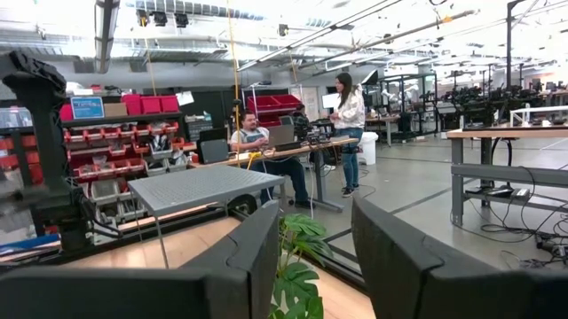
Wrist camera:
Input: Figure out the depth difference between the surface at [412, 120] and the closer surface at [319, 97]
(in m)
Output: 0.76 meters
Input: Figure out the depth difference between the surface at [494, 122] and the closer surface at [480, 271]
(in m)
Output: 2.40 meters
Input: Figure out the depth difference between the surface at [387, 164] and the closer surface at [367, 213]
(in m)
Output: 4.81 meters
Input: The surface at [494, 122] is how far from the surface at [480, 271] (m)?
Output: 3.00 meters
